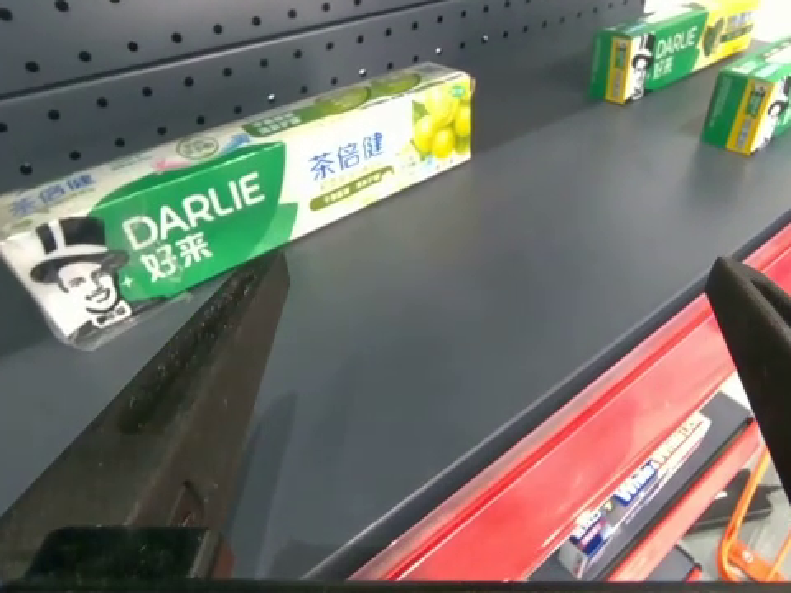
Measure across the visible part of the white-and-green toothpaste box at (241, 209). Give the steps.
Actual span: about 22.4 cm
Edges: (16, 274), (468, 145)
Span in the image = sqrt((468 - 16)^2 + (274 - 145)^2) = 470 px
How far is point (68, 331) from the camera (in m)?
0.215
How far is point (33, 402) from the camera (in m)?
0.196
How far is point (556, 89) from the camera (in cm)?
40.7
